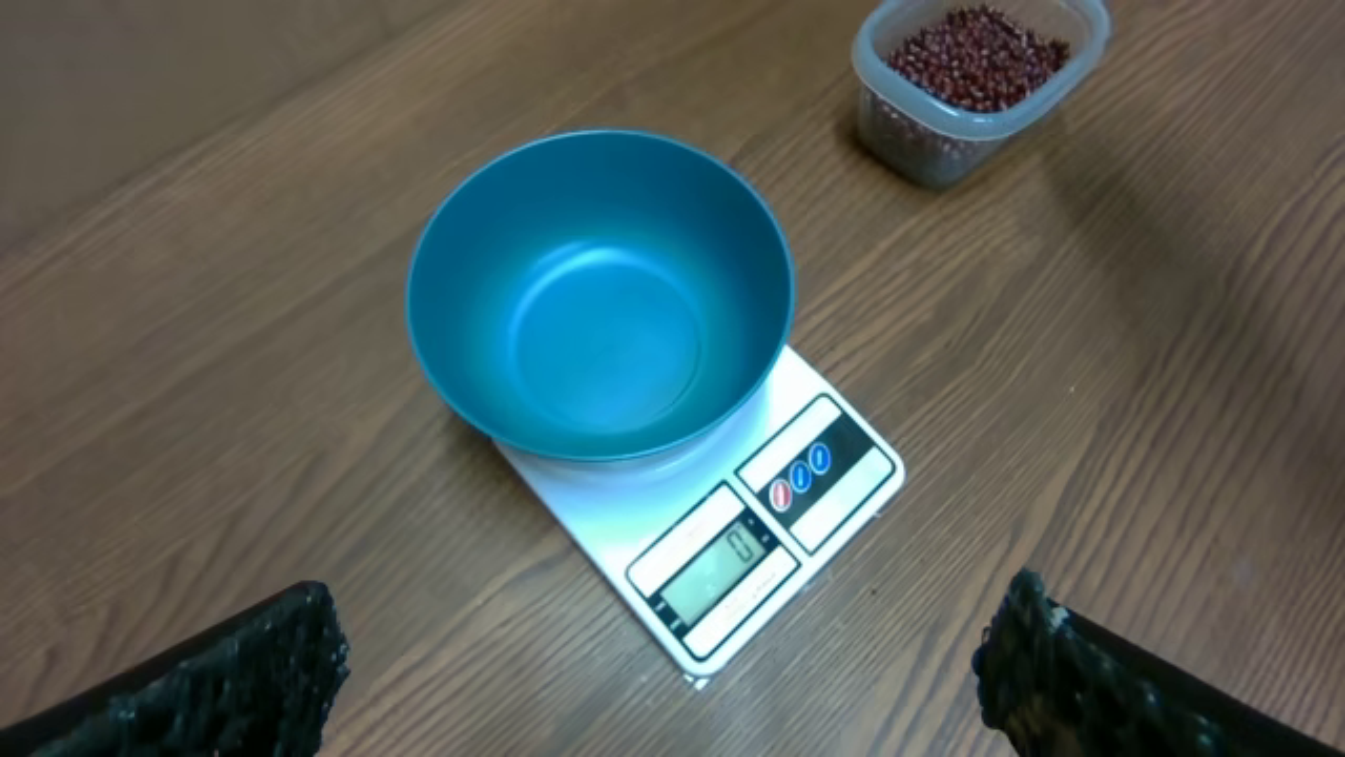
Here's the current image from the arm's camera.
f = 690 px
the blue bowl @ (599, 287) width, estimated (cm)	16.6
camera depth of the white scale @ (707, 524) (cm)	33.2
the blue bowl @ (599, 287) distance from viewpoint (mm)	368
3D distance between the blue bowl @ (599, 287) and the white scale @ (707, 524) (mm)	137
